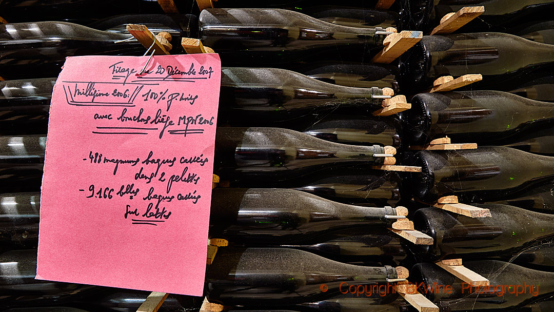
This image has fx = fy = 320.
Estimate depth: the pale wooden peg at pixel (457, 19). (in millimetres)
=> 493 mm
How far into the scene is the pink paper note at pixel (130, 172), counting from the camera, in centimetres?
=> 40.3 cm
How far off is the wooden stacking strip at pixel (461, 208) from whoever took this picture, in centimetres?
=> 45.3 cm
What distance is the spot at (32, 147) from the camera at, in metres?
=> 0.451 m
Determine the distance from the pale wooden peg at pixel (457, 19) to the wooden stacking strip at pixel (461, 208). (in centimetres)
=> 28.3 cm
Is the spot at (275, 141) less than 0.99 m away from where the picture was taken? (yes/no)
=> yes
